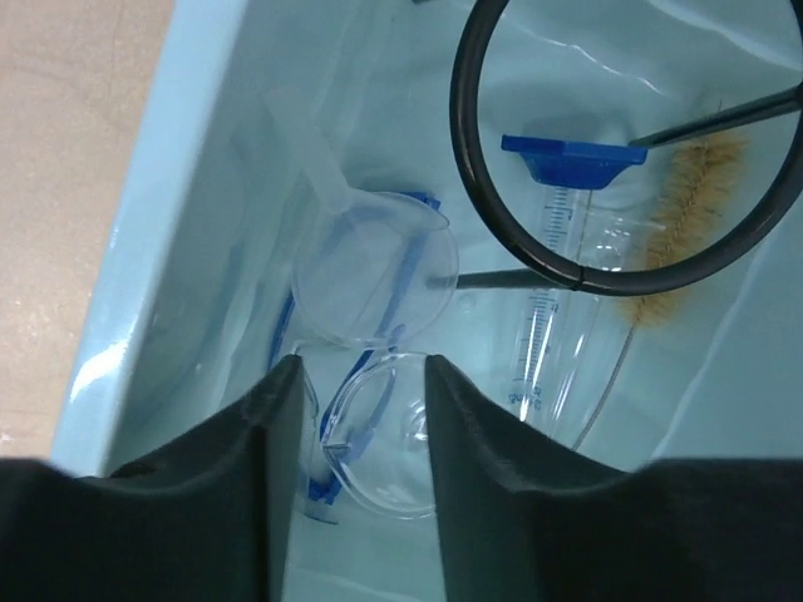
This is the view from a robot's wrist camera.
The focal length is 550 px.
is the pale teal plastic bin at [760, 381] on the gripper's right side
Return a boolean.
True
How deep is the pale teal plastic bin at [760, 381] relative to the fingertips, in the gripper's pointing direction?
2 cm
